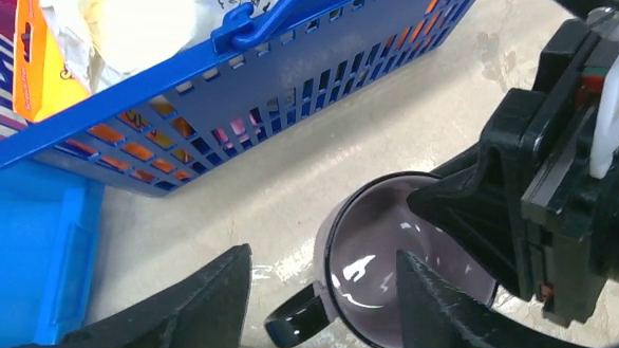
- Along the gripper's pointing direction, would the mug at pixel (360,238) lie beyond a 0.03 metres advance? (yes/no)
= yes
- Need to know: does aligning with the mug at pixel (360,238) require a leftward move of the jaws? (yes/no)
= no
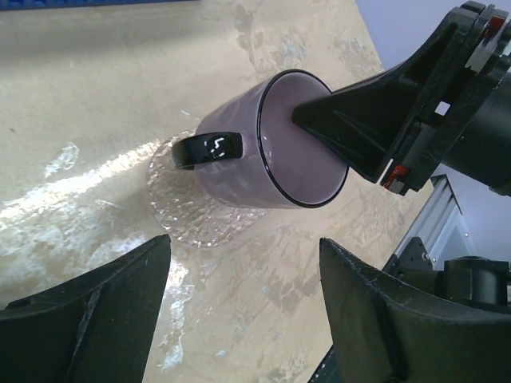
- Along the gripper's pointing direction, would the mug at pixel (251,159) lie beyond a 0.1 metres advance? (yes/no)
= no
